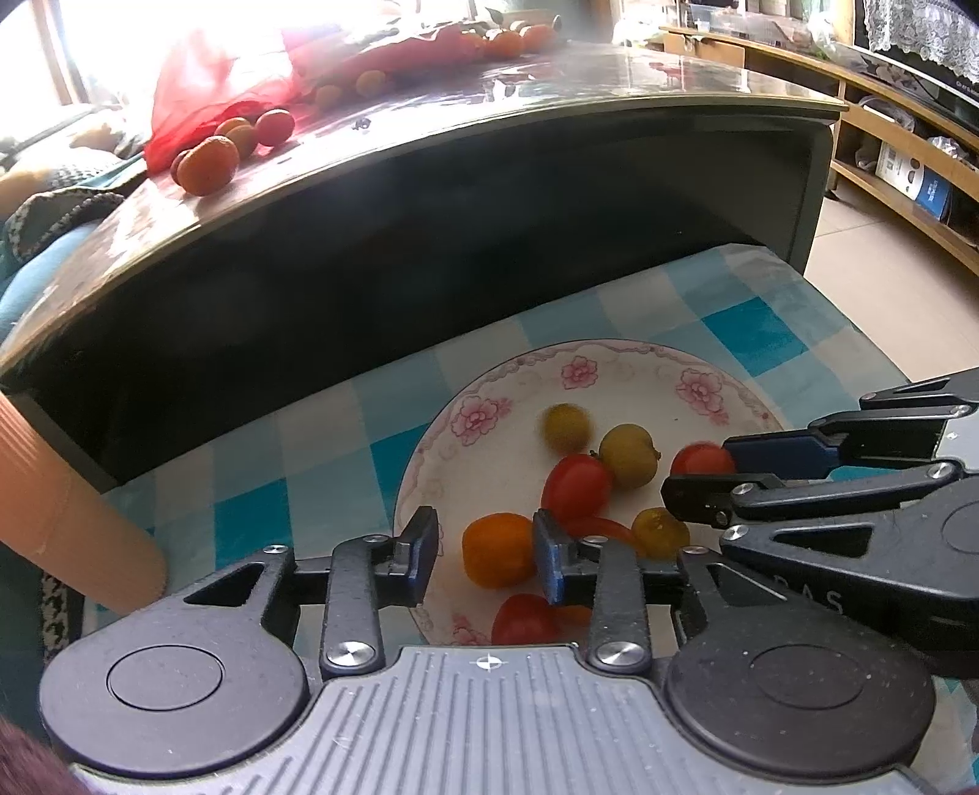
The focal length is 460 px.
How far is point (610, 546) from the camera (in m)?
0.107
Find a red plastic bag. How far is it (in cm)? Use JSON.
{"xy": [208, 84], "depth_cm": 39.3}
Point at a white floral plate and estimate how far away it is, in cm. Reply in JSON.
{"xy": [481, 459], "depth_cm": 22.6}
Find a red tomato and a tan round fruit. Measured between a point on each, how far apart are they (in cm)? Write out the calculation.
Red tomato: pixel (579, 484), depth ≈ 18.9 cm
Tan round fruit: pixel (627, 451), depth ≈ 19.9 cm
Offset across the image ≈ 2.7 cm
Depth offset = 19.9 − 18.9 = 1.0 cm
Total distance = √(offset across the image² + depth offset²) = √(2.7² + 1.0²) = 2.9 cm
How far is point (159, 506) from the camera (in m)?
0.254
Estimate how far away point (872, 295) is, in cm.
67.7
